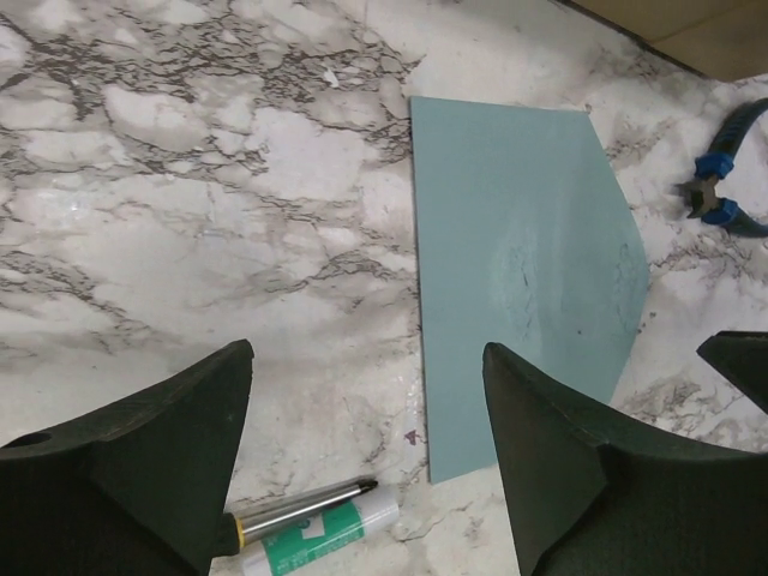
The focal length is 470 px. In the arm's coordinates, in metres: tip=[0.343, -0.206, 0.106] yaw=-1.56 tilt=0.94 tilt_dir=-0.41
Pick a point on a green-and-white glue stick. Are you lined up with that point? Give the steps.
Green-and-white glue stick: pixel (369, 513)
Where the gripper would land if lowered vertically: (283, 325)
Gap right in the image ≈ 0.038 m
Gap up in the image ≈ -0.097 m
Image right, in the arm's axes = (cos(yaw), sin(yaw)) = (cos(-1.56), sin(-1.56)) = (0.011, -1.000)
Image up, in the arm's axes = (-sin(yaw), cos(yaw)) = (1.000, 0.011)
Move = gap right × image right + gap up × image up = 0.038 × (0.011, -1.000) + (-0.097) × (1.000, 0.011) = (-0.097, -0.039) m
Goal = tip + move = (0.343, -0.206) + (-0.097, -0.039) = (0.246, -0.245) m
Distance to move = √((-0.097)² + (-0.039)²) = 0.105 m
Lined up (within 0.02 m)? 0.105 ≥ 0.02, so no
